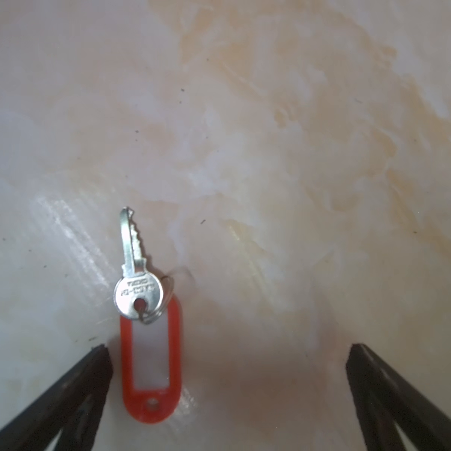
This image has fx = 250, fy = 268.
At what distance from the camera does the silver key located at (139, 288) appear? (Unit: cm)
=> 9.8
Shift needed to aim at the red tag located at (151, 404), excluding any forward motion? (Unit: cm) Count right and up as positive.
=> [-3.0, -2.0]
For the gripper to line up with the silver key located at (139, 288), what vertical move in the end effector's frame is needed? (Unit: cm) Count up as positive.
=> 1.9
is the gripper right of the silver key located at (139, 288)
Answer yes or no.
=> yes
